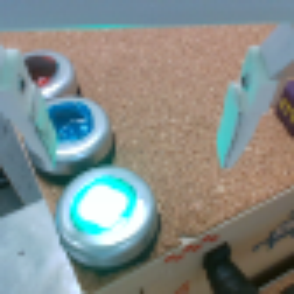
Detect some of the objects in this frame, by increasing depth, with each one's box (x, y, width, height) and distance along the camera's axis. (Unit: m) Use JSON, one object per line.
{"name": "round silver push light", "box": [56, 168, 102, 102], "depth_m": 0.237}
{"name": "round silver push light", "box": [32, 98, 84, 77], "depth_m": 0.284}
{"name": "black plastic handle", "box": [203, 245, 56, 49], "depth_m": 0.311}
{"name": "round silver push light", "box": [24, 49, 53, 49], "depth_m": 0.357}

